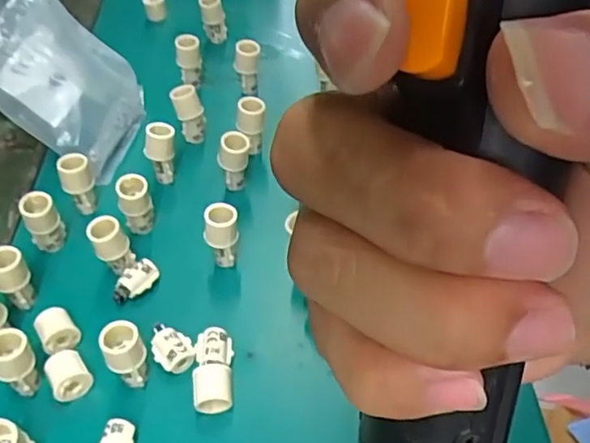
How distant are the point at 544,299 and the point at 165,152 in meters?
0.33

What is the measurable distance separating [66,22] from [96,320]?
0.22 meters

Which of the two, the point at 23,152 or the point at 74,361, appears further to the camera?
the point at 23,152

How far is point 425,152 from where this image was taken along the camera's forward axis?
9.5 centimetres

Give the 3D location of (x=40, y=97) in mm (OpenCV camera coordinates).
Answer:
(-175, -85, 415)

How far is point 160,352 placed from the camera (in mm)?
325

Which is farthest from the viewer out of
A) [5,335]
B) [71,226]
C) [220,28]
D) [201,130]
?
[220,28]

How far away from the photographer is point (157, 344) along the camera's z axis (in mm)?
328

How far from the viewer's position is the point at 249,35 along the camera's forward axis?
0.57 meters

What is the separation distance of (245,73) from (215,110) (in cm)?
5.1

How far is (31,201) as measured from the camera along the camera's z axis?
1.194 feet

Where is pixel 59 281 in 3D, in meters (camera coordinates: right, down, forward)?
(-0.154, 0.039, 0.393)

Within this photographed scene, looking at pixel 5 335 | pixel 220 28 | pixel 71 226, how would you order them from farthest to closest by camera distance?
pixel 220 28
pixel 71 226
pixel 5 335

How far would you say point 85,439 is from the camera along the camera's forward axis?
31.1cm

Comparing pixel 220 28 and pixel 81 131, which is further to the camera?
pixel 220 28

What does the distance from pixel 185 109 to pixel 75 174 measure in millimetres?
91

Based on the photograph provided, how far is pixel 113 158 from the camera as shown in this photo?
0.44 meters

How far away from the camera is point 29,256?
15.35 inches

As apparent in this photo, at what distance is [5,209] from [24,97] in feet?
0.25

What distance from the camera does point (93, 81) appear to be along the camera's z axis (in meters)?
0.44

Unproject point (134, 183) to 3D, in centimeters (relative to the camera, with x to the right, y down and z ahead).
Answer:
(-10.0, -2.3, 37.5)

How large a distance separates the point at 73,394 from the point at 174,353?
56 mm

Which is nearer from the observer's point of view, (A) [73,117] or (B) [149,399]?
(B) [149,399]
